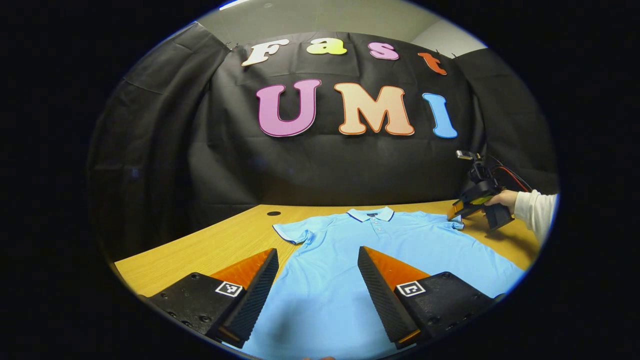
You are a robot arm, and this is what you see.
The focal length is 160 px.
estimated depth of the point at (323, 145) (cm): 62
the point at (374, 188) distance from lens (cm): 63
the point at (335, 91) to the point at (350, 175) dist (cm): 42
